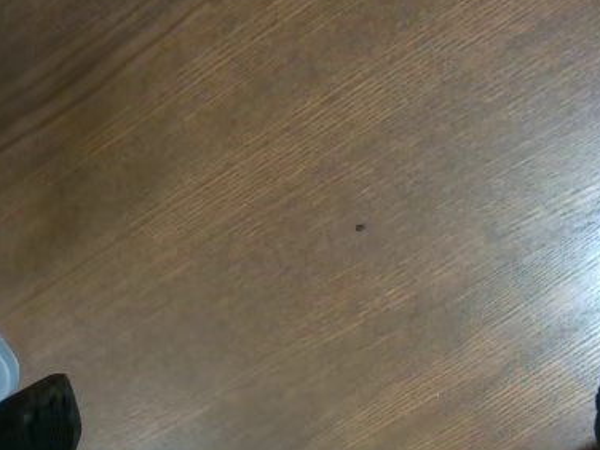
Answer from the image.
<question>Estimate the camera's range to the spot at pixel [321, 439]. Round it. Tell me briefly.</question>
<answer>The depth is 0.30 m.</answer>
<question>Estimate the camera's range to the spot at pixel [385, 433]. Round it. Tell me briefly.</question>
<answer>The spot at pixel [385, 433] sits about 0.29 m away.</answer>
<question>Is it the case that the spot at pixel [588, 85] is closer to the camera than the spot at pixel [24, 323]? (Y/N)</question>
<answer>Y</answer>
